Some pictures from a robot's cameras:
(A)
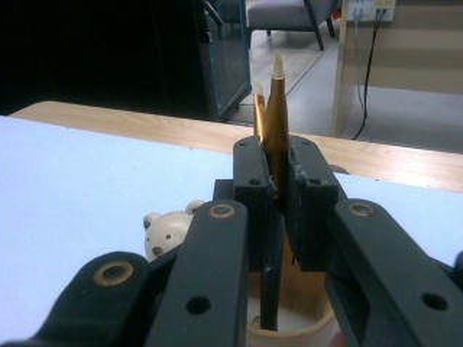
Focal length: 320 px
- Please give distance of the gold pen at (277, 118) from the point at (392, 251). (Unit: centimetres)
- About 5.3 cm.
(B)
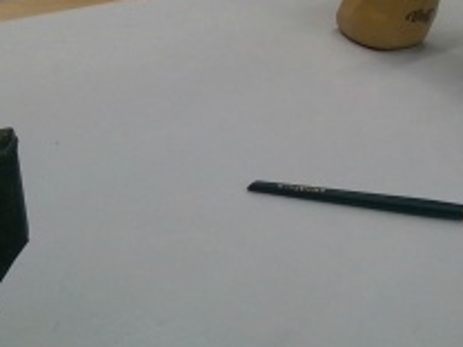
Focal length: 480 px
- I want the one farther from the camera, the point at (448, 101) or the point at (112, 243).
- It's the point at (448, 101).
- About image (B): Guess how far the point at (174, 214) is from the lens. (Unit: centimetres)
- Depth: 22.9 cm.
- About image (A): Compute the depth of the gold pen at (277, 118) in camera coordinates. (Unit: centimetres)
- It's about 9.7 cm away.
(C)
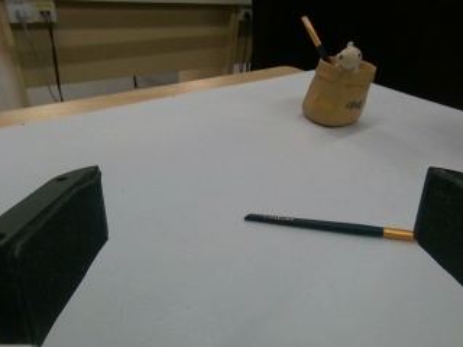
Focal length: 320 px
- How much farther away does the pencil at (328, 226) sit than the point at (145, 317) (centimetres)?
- Estimated 7.4 cm.
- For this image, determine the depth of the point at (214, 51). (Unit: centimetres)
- 191.5 cm from the camera.
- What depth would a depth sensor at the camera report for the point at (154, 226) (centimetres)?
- About 23.6 cm.
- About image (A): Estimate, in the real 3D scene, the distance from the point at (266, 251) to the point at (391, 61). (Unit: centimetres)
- Around 142.2 cm.
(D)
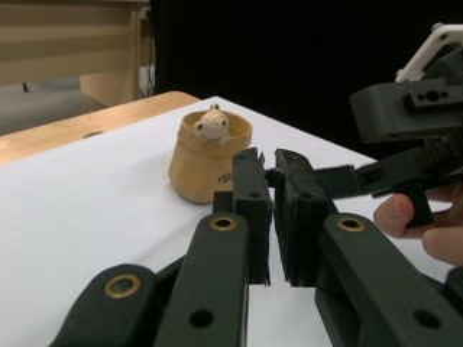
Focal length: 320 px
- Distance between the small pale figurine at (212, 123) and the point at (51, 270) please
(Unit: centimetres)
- My estimate is 17.4 cm.
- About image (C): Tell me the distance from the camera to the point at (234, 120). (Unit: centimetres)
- Approximately 41.4 cm.
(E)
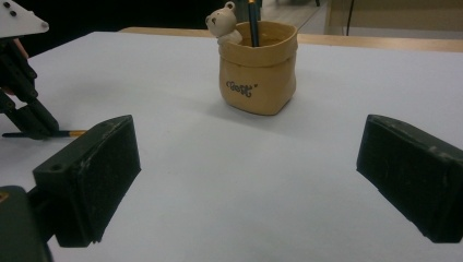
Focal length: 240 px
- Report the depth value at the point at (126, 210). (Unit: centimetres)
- The camera is 18.7 cm from the point at (126, 210).
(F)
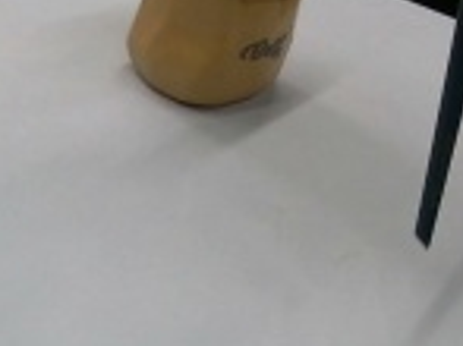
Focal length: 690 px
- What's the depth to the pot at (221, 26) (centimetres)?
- It's roughly 31.2 cm from the lens.
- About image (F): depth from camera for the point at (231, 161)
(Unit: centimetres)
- Around 30.8 cm.
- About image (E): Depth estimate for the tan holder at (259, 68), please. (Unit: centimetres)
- 21.9 cm, roughly.
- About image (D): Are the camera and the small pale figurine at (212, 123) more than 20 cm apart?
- yes
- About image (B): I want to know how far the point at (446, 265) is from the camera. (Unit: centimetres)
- 22.7 cm, roughly.
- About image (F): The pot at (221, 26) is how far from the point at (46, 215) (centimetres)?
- I get 12.2 cm.
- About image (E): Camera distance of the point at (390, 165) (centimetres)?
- Roughly 8.0 cm.
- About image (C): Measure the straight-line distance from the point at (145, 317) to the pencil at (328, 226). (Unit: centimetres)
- Approximately 15.1 cm.
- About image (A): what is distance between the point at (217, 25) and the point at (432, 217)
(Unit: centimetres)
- About 151.9 cm.
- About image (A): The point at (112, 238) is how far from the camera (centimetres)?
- I'd say 26.3 cm.
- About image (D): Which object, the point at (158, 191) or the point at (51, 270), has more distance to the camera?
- My answer is the point at (158, 191).
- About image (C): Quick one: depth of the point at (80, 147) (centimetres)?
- It's roughly 32.1 cm from the lens.
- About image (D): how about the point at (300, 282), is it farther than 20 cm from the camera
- no
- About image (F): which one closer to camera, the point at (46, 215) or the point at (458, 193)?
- The point at (46, 215) is in front.
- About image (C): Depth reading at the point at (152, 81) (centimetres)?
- I'd say 256.1 cm.
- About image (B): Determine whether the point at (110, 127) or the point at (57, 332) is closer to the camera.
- The point at (57, 332), it seems.
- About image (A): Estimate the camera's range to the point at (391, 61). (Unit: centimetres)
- The point at (391, 61) sits about 125.4 cm away.
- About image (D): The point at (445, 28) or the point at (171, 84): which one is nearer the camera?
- Looks like the point at (445, 28).
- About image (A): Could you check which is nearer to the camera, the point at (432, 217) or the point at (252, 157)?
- The point at (252, 157) is in front.
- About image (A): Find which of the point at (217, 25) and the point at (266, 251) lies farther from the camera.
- The point at (217, 25) is further away.
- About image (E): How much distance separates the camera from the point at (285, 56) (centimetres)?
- That's 21.7 cm.
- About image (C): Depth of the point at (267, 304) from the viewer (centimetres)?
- Estimated at 19.0 cm.
